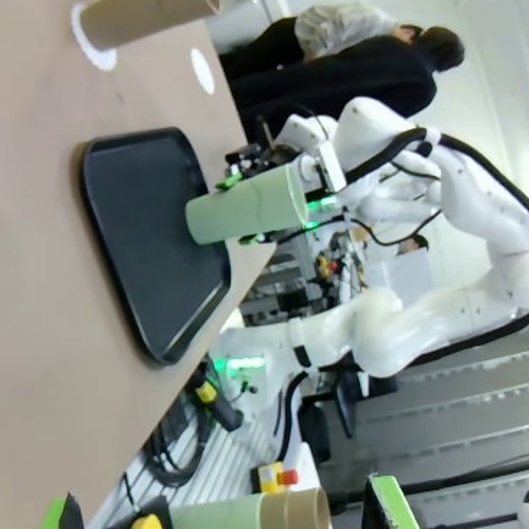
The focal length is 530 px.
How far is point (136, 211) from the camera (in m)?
0.606
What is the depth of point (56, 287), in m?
0.452
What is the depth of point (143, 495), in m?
0.758
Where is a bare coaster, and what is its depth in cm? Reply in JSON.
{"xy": [202, 71], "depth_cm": 98.3}
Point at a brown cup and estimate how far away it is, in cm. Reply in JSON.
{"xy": [153, 10], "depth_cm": 53.5}
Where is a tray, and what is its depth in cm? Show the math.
Location: (146, 238)
Edges: (125, 135), (193, 337)
Span in the image = sqrt((193 - 125)^2 + (337 - 135)^2) = 213 px
Actual span: about 26.3 cm
Depth = focal length * actual span / span in the image = 530 * 26.3 / 213 = 65.4 cm
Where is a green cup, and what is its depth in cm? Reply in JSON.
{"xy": [250, 211], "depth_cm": 69.5}
